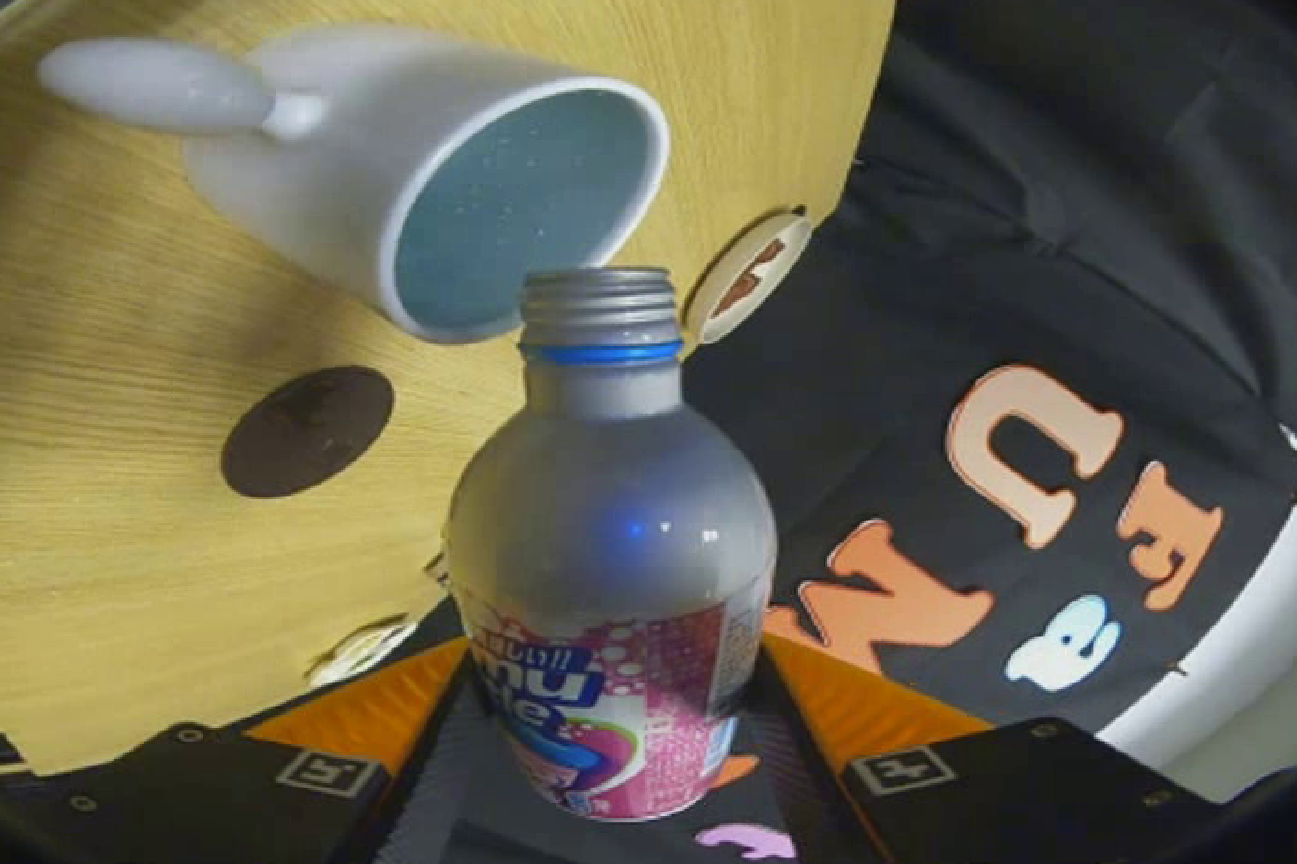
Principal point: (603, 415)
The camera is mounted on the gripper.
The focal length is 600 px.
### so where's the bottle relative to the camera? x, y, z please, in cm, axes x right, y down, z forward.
(0.1, 1.8, 9.7)

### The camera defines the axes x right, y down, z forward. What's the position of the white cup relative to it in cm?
(-3.3, -5.1, 9.0)

